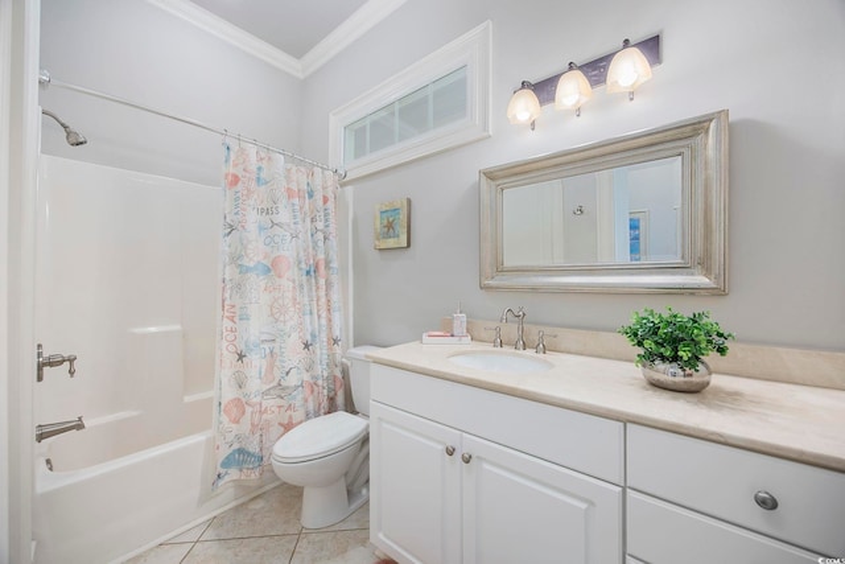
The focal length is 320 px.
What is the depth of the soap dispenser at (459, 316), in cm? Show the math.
Endpoints: (460, 300), (459, 337)
Actual size ≈ 17.4 cm
Size in pixels = sqrt((460 - 459)^2 + (337 - 300)^2) = 37 px
Distance = focal length * actual size / size in pixels = 320 * 17.4 / 37 = 150.5 cm
